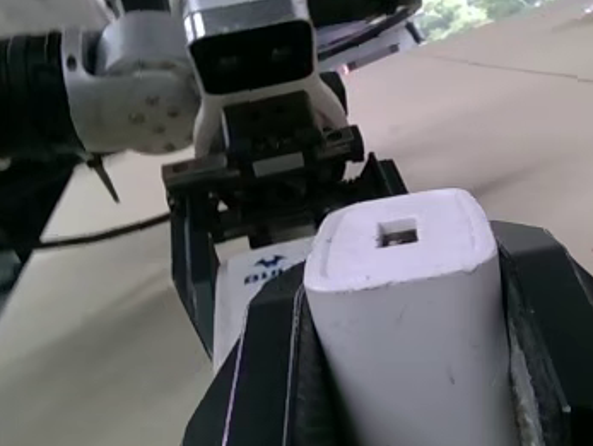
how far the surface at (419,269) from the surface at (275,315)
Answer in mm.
17 mm.
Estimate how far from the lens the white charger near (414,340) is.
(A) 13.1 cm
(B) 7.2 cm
(B) 7.2 cm
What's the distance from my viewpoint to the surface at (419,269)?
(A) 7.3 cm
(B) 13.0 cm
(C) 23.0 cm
(A) 7.3 cm
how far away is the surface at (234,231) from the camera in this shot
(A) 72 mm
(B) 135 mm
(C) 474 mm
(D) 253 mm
(D) 253 mm
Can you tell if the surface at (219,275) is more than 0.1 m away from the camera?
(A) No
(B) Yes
(B) Yes
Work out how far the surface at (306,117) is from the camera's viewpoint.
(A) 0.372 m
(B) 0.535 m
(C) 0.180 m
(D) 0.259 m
(D) 0.259 m
